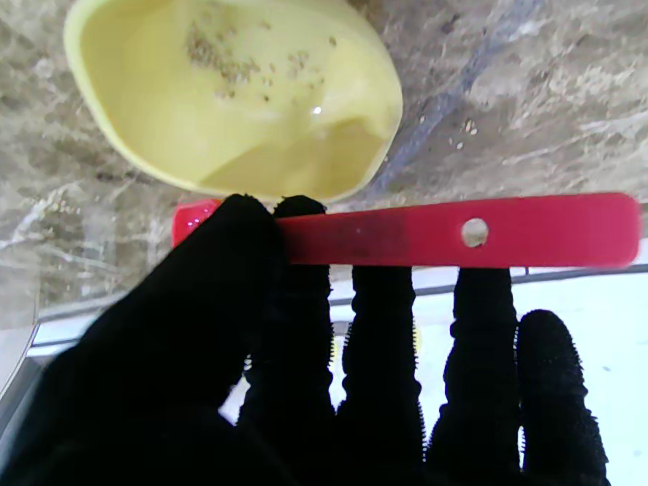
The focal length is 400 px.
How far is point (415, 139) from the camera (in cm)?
20.8
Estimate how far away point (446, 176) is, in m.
0.242
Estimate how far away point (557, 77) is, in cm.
16.9
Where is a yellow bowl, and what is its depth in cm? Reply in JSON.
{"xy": [239, 90], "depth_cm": 15.3}
